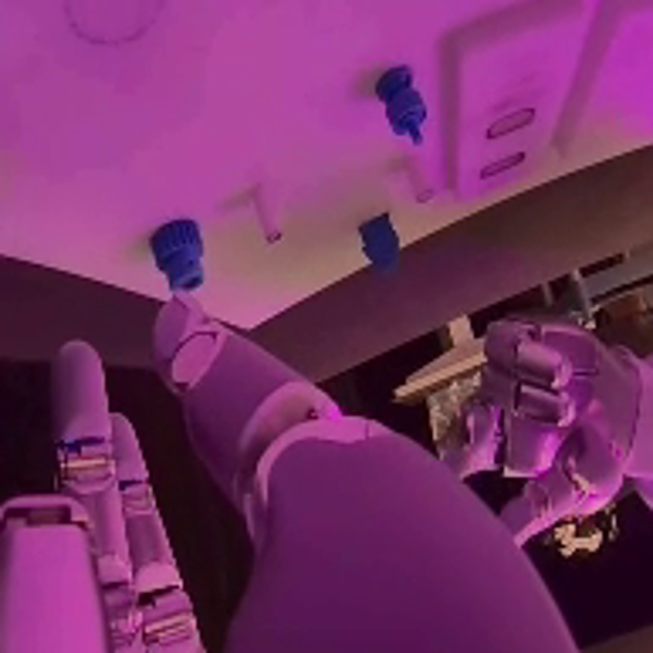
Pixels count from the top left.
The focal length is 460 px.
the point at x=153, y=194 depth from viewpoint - 0.17 metres
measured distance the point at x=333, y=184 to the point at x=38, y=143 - 0.13 metres
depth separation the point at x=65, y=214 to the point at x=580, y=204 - 0.22 metres
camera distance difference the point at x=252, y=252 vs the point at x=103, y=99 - 0.13 metres
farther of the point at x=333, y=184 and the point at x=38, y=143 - The point at x=333, y=184
